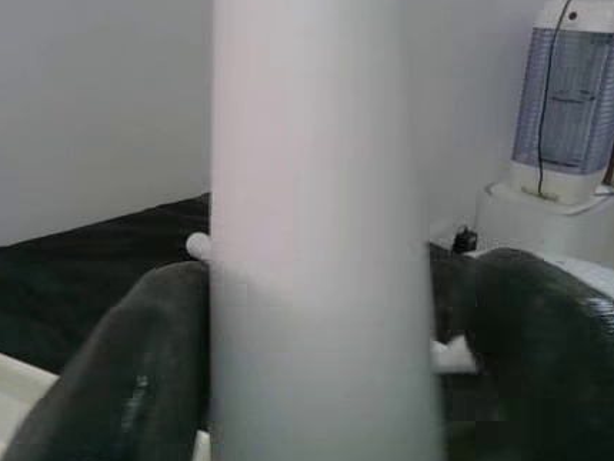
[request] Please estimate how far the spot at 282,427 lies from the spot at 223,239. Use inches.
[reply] Roughly 1.2 in in a straight line.
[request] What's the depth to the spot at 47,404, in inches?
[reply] 2.4 in.
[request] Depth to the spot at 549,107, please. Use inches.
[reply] 46.9 in from the camera.
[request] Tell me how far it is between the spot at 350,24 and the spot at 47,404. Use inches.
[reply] I'd say 2.6 in.
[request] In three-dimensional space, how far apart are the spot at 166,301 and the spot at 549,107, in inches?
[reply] Somewhere around 49.4 in.
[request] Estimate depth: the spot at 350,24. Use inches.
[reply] Depth: 3.5 in.
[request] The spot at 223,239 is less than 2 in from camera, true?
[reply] No.
